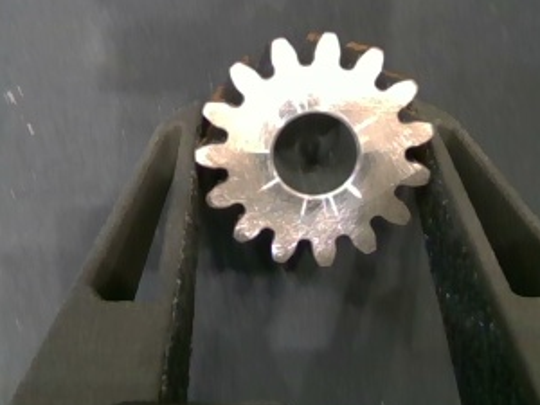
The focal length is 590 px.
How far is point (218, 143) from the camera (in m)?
0.112
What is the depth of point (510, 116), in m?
0.127
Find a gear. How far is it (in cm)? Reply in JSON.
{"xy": [310, 153], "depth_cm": 11.6}
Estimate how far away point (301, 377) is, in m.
0.142
